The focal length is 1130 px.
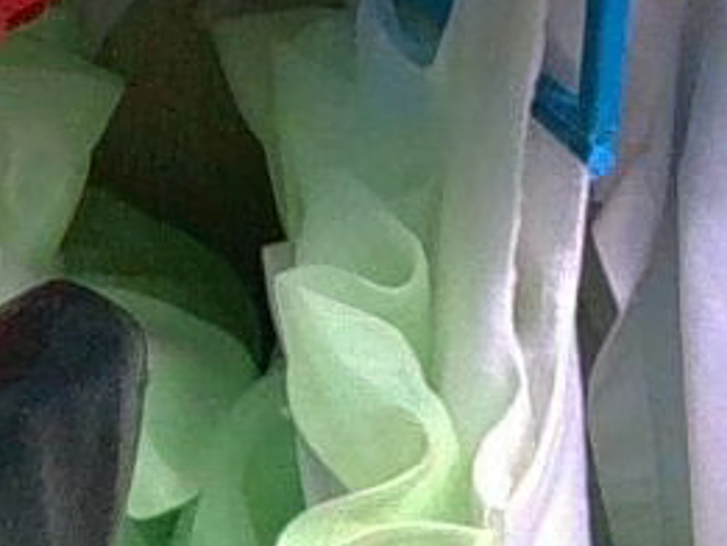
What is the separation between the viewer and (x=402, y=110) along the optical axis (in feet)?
1.142

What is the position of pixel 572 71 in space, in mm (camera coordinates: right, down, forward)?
(47, -46, 258)

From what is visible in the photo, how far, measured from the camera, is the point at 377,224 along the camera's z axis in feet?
1.041

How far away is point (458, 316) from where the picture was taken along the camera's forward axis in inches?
11.26

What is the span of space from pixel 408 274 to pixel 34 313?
21.9cm

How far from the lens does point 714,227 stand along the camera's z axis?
0.307 meters

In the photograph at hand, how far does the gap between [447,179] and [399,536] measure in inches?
3.74

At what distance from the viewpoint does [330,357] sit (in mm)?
290

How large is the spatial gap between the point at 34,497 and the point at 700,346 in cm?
26.2

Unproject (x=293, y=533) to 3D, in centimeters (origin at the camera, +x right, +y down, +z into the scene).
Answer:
(-1.7, 6.2, 27.1)

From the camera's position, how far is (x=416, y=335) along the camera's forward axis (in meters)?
0.297

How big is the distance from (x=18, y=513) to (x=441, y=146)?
9.80 inches

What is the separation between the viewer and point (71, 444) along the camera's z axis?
0.082 metres

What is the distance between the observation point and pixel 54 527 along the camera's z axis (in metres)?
0.079

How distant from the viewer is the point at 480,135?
28.1 centimetres

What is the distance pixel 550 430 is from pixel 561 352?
2.0 cm

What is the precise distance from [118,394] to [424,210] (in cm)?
22.6

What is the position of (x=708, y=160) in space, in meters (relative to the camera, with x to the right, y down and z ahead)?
(0.094, -0.031, 0.308)
